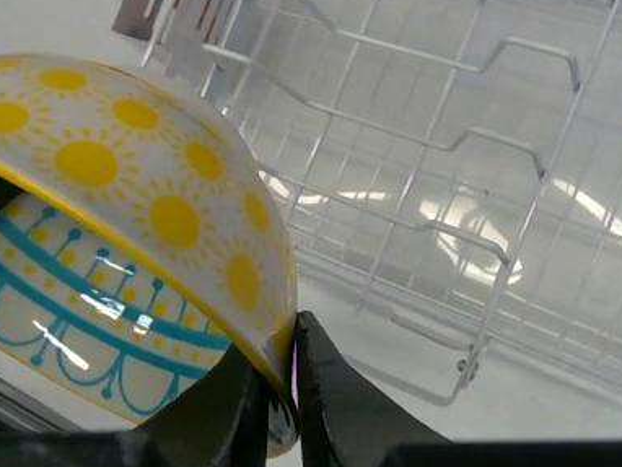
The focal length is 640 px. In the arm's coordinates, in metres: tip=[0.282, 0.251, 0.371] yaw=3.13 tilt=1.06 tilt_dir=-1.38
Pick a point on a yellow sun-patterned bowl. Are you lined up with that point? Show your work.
Yellow sun-patterned bowl: at (142, 248)
Going straight down, the gripper lands at: (285, 309)
Error right in the picture: about -0.005 m
Error up in the picture: about 0.009 m
Picture right, in the arm's axes = (cos(yaw), sin(yaw)) = (cos(3.13), sin(3.13)) = (-1.000, 0.012)
Picture up, in the arm's axes = (-sin(yaw), cos(yaw)) = (-0.012, -1.000)
Move = error right * picture right + error up * picture up = -0.005 * (-1.000, 0.012) + 0.009 * (-0.012, -1.000) = (0.005, -0.009) m
Goal = tip + move = (0.282, 0.251) + (0.005, -0.009) = (0.287, 0.242) m
Length of the move = sqrt(0.005^2 + (-0.009)^2) = 0.010 m
Lined up (within 0.02 m)? 0.010 < 0.02, so yes
